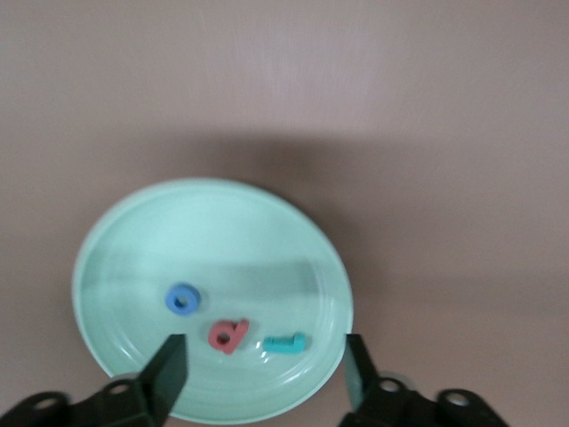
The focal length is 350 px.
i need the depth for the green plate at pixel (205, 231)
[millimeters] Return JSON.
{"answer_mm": 248}

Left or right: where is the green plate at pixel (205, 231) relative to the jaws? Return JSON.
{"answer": "left"}

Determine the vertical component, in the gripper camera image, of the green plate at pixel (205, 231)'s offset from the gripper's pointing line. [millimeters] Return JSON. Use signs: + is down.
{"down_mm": -44}

